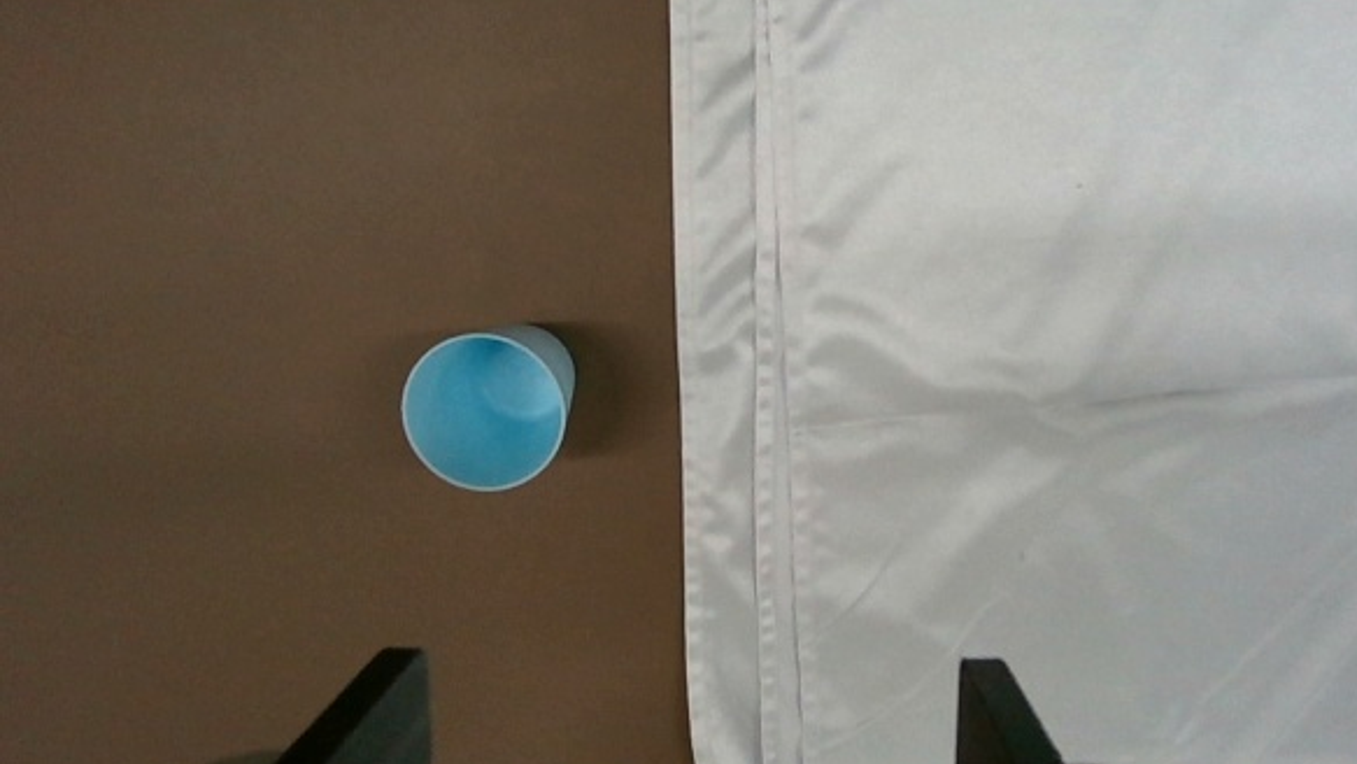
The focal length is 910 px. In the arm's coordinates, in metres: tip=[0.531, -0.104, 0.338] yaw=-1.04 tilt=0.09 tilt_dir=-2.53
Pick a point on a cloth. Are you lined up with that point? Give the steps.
Cloth: pixel (1083, 92)
Going straight down, the gripper lands at: (728, 358)
Error right in the picture: about 0.190 m
Error up in the picture: about 0.139 m
Picture right, in the arm's axes = (cos(yaw), sin(yaw)) = (cos(-1.04), sin(-1.04)) = (0.506, -0.862)
Picture up, in the arm's axes = (-sin(yaw), cos(yaw)) = (0.862, 0.506)
Move = error right * picture right + error up * picture up = 0.190 * (0.506, -0.862) + 0.139 * (0.862, 0.506) = (0.216, -0.093) m
New position = tip + move = (0.531, -0.104) + (0.216, -0.093) = (0.747, -0.197) m
Length of the move = sqrt(0.216^2 + (-0.093)^2) = 0.235 m
Lined up (within 0.02 m)? 0.235 >= 0.02, so no
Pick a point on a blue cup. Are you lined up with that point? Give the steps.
Blue cup: pixel (489, 394)
Going straight down, the gripper lands at: (728, 358)
Error right in the picture: about -0.133 m
Error up in the picture: about -0.018 m
Picture right, in the arm's axes = (cos(yaw), sin(yaw)) = (cos(-1.04), sin(-1.04)) = (0.506, -0.862)
Picture up, in the arm's axes = (-sin(yaw), cos(yaw)) = (0.862, 0.506)
Move = error right * picture right + error up * picture up = -0.133 * (0.506, -0.862) + (-0.018) * (0.862, 0.506) = (-0.083, 0.106) m
New position = tip + move = (0.531, -0.104) + (-0.083, 0.106) = (0.448, 0.002) m
Length of the move = sqrt((-0.083)^2 + 0.106^2) = 0.135 m
Lined up (within 0.02 m)? 0.135 >= 0.02, so no
